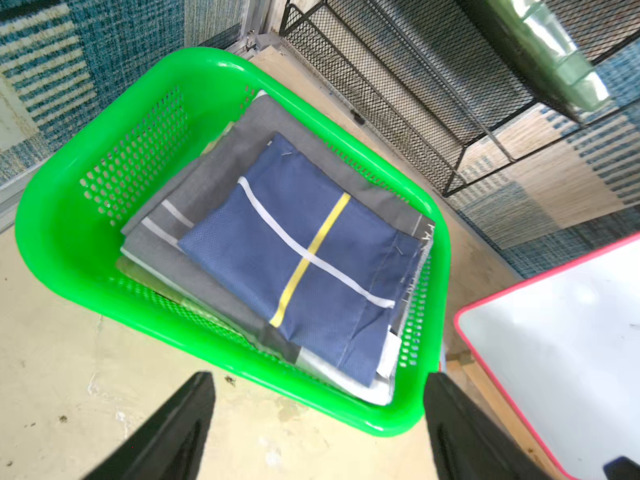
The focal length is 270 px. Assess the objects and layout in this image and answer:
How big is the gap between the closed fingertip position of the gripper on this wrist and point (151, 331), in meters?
0.149

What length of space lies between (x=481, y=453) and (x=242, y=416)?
0.264 m

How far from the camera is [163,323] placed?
19.4 centimetres

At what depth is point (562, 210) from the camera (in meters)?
0.447

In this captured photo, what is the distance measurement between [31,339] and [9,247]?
0.080 metres

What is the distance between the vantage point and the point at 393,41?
39.5 cm

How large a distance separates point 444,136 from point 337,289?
0.348m

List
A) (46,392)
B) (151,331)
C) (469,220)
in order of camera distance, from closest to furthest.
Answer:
(151,331), (46,392), (469,220)

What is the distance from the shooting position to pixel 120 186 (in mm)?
250

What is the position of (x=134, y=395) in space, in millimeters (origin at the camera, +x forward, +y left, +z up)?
(248, 167, -131)

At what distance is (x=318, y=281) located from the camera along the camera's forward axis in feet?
0.859

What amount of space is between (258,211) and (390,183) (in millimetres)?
173

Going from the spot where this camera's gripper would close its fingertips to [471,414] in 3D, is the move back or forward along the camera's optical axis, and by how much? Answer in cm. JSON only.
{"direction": "back", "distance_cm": 2.2}

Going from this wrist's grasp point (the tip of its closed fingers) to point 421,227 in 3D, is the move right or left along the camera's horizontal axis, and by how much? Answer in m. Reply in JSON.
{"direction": "right", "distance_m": 0.118}

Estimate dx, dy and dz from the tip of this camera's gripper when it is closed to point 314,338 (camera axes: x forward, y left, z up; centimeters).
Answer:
(14.7, 0.7, -3.4)

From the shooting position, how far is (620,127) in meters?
0.344

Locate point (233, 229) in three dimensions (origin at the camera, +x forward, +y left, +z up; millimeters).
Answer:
(237, 76, 9)

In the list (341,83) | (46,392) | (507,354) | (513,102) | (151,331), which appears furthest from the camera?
(341,83)

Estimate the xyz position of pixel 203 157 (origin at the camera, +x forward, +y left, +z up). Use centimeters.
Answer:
(25.4, 11.0, 7.3)

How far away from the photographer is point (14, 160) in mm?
279

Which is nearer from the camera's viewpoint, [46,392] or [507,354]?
[46,392]

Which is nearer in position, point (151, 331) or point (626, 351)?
point (151, 331)

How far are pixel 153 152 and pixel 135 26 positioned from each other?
0.144 metres

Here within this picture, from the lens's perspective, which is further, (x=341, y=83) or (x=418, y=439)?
(x=341, y=83)

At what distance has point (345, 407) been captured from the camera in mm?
229

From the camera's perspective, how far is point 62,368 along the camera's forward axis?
0.768ft

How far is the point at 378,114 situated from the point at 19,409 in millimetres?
543
